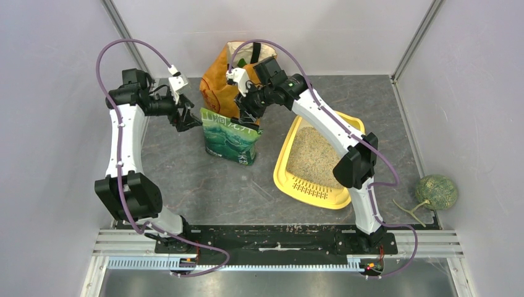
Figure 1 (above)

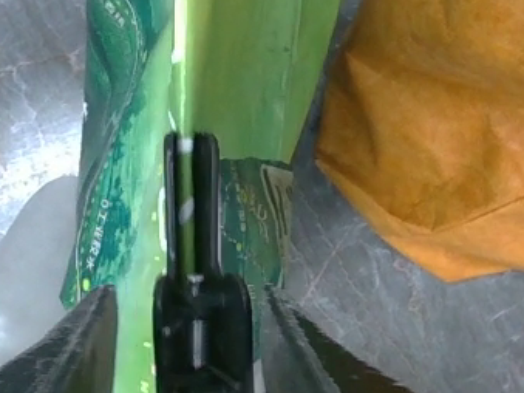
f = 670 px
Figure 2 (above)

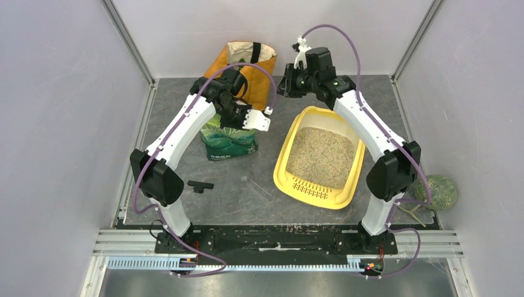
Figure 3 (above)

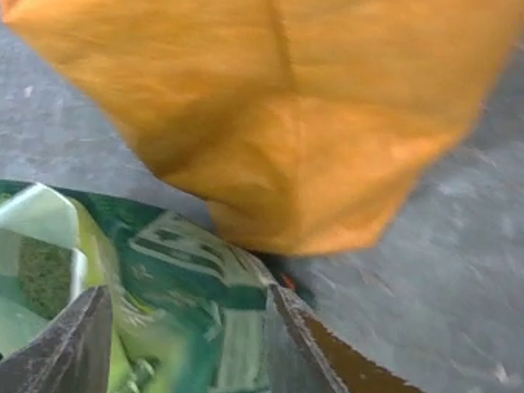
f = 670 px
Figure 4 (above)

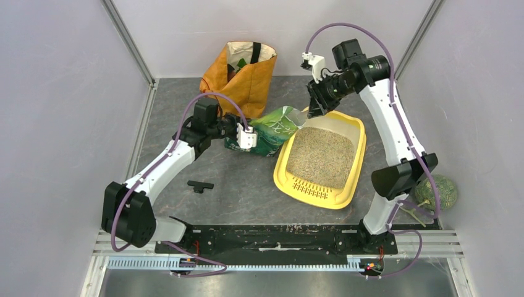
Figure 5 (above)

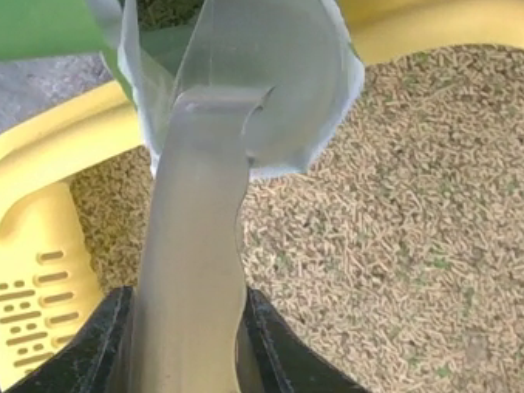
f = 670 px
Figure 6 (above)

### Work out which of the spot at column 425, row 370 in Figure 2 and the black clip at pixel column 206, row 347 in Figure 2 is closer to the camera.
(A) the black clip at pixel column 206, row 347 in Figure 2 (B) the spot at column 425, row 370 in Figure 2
A

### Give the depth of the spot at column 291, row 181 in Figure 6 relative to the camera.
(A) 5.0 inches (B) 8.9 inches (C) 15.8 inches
C

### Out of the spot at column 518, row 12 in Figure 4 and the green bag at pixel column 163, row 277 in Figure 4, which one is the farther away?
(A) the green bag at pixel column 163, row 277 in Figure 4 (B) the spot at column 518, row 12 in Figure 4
A

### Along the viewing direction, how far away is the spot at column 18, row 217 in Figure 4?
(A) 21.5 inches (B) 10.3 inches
B

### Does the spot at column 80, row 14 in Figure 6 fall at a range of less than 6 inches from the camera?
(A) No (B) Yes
B

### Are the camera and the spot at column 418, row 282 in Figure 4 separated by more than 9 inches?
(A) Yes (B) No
A

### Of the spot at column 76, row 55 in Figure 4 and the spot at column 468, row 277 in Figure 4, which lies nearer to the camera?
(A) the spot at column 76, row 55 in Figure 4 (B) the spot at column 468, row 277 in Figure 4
A

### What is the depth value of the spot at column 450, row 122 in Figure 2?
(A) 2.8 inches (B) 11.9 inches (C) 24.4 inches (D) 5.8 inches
B

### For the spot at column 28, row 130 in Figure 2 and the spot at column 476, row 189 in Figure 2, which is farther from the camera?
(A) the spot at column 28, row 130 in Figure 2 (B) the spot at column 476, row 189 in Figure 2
A

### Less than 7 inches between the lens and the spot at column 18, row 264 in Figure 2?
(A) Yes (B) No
B

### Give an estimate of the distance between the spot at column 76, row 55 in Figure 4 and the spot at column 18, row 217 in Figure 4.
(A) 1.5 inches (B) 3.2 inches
B

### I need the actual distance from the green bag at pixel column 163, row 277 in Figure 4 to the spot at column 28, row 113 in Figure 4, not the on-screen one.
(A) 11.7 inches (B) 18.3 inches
A

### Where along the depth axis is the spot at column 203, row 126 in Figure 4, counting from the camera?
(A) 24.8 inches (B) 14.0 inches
B

